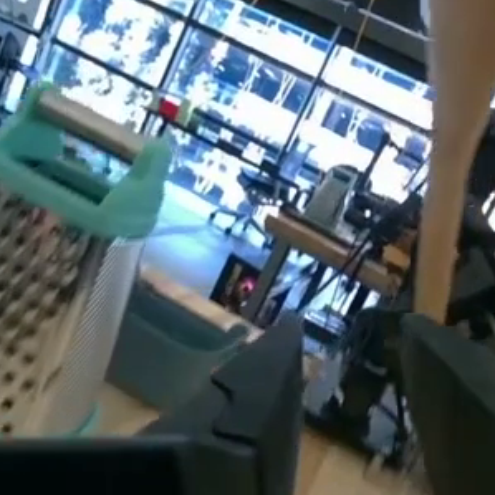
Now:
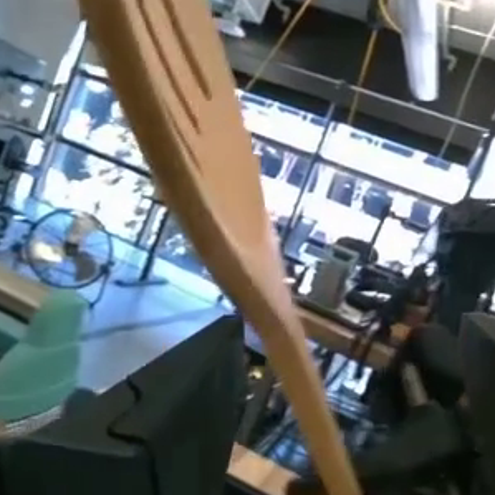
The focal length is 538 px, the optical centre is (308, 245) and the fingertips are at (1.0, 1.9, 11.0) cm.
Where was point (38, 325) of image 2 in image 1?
[141, 163]
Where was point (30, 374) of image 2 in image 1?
[132, 205]
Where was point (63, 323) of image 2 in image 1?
[160, 162]
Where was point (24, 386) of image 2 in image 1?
[128, 213]
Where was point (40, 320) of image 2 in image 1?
[142, 159]
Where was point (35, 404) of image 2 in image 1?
[135, 230]
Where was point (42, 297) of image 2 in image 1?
[141, 143]
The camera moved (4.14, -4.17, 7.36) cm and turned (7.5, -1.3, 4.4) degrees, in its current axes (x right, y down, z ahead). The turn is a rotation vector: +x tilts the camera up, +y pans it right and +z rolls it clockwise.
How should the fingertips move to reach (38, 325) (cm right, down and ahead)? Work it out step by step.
Same point in image 1: (141, 163)
Lens distortion: small
Corrected for the turn = (141, 163) rotated by (-7.5, 1.3, -4.4) degrees = (153, 247)
Shift in x = 153 - 38 = 115 px
Pixels from centre = 153 - 308 = -155 px
Depth = (focal length * move right - pixels from centre * move ahead) / shift = (538 * 4.14 - (-155) * 7.36) / 115 = (2227.32 - (-1140.8)) / 115 = 3368.12 / 115 = 29.3 cm
Right of the camera = (x - centre x) * depth / focal length = (38 - 308) * 29.3 / 538 = -14.7 cm
Down from the camera = (y - centre y) * depth / focal length = (325 - 245) * 29.3 / 538 = 4.4 cm
From the fingertips = (right, down, depth) - fingertips = (-14.7, 4.4, 29.3) - (1.0, 1.9, 11.0) = (-15.7, 2.5, 18.3) cm
Between the fingers? no
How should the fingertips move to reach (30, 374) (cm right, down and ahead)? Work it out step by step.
Same point in image 1: (132, 205)
Lens distortion: small
Corrected for the turn = (132, 205) rotated by (-7.5, 1.3, -4.4) degrees = (146, 289)
Shift in x = 146 - 30 = 116 px
Pixels from centre = 146 - 308 = -162 px
Depth = (focal length * move right - pixels from centre * move ahead) / shift = (538 * 4.14 - (-162) * 7.36) / 116 = (2227.32 - (-1192.32)) / 116 = 3419.64 / 116 = 29.5 cm
Right of the camera ~ -15.4 cm
Down from the camera ~ 7.2 cm
From the fingertips = (right, down, depth) - fingertips = (-15.4, 7.2, 29.5) - (1.0, 1.9, 11.0) = (-16.4, 5.3, 18.5) cm
Between the fingers? no
